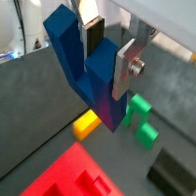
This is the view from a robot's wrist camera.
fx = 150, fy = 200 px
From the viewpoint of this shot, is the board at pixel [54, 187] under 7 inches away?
No.
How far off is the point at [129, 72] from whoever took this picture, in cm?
11.4 centimeters.
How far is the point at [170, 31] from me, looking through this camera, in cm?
6.8 centimeters.
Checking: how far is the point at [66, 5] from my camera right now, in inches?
39.4 inches.
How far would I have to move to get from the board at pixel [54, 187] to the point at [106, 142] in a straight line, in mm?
210 millimeters.
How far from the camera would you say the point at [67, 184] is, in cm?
33.1 centimeters.
